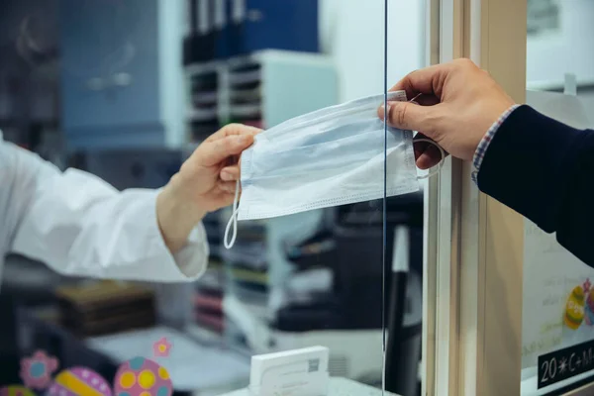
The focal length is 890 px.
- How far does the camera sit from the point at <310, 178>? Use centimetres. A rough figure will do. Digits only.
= 84
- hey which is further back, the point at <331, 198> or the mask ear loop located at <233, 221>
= mask ear loop located at <233, 221>
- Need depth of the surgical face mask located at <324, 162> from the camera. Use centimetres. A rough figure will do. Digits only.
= 83
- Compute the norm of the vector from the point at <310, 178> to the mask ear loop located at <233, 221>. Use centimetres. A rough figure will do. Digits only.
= 15
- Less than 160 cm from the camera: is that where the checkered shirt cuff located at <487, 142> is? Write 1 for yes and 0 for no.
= 1
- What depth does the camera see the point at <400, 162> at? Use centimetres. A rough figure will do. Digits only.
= 80
